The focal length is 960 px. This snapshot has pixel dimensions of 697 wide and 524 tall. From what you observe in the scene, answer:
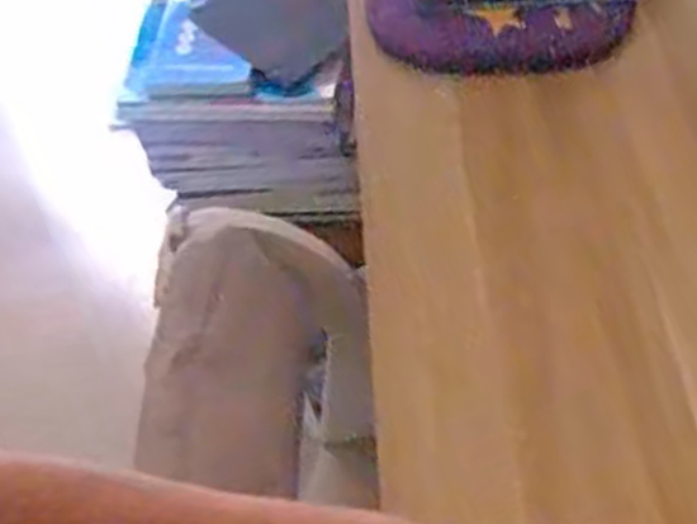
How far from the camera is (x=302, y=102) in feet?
4.313

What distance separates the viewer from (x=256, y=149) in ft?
4.521

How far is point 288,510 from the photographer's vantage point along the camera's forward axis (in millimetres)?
386

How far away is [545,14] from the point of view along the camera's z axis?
40.22 inches

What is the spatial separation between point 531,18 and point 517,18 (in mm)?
15

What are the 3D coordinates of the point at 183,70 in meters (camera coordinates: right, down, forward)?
(-0.225, -0.264, 1.358)

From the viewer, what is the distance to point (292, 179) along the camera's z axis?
4.613ft

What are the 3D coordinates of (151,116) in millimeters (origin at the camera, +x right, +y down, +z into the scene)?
(-270, -202, 1370)

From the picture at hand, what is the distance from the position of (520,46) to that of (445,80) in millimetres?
89

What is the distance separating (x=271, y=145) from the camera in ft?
4.488

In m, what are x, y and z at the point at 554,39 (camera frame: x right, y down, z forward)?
(0.224, -0.241, 1.028)

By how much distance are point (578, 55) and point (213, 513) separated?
794 millimetres

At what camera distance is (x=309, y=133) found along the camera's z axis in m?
1.341

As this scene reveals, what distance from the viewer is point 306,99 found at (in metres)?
1.316

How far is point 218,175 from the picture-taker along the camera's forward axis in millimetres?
1426

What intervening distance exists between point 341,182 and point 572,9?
0.472 meters
